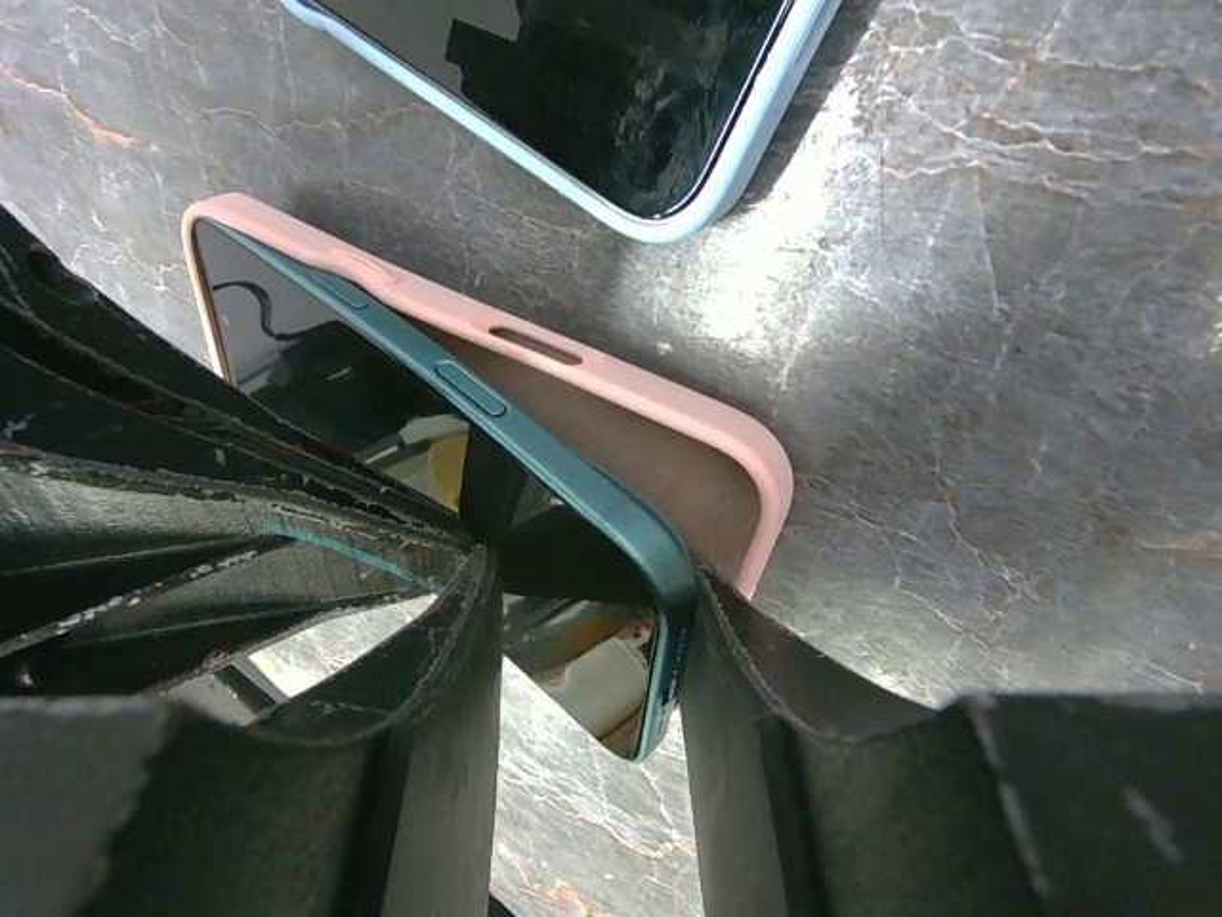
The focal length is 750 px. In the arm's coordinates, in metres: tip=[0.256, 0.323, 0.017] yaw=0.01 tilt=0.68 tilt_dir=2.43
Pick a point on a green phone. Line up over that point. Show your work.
Green phone: at (554, 486)
Going straight down, the gripper lands at: (597, 564)
Error right in the image: about 0.001 m
Error up in the image: about 0.025 m
Image right, in the arm's axes = (cos(yaw), sin(yaw)) = (cos(0.01), sin(0.01)) = (1.000, 0.010)
Image up, in the arm's axes = (-sin(yaw), cos(yaw)) = (-0.010, 1.000)
Move = error right * image right + error up * image up = 0.001 * (1.000, 0.010) + 0.025 * (-0.010, 1.000) = (0.001, 0.025) m
Goal = tip + move = (0.256, 0.323) + (0.001, 0.025) = (0.257, 0.348) m
Distance to move = sqrt(0.001^2 + 0.025^2) = 0.025 m
Already lined up (within 0.02 m)? 0.025 >= 0.02, so no
